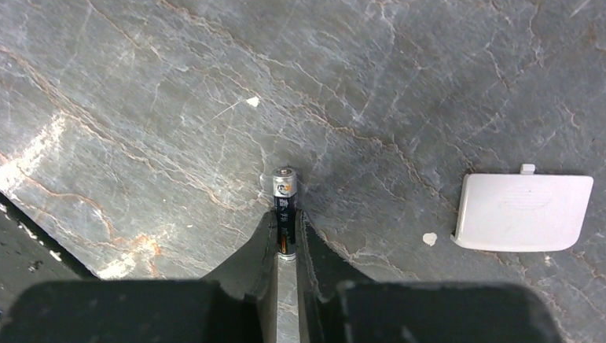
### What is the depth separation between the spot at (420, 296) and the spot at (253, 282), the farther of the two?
about 3.9 centimetres

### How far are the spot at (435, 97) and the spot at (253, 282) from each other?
about 9.9 centimetres

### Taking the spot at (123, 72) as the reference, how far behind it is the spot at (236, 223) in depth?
about 2.5 centimetres

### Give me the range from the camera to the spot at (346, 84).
about 13.0 centimetres

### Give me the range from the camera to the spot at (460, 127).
about 13.4 centimetres

